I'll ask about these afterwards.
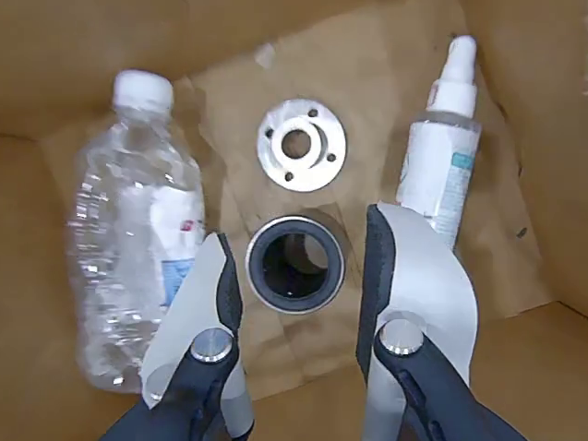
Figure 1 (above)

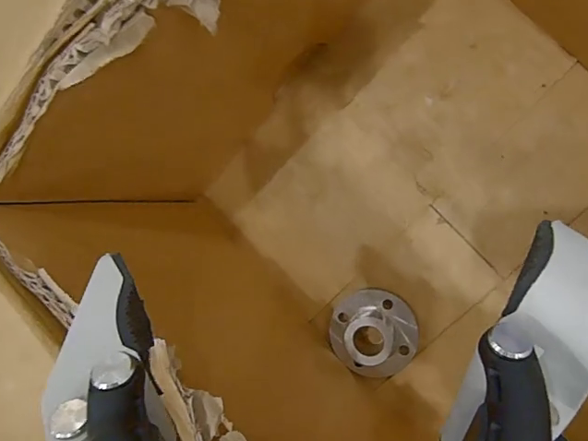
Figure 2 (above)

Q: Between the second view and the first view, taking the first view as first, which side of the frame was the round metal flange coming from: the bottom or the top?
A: The top.
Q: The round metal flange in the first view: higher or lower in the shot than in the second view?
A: Higher.
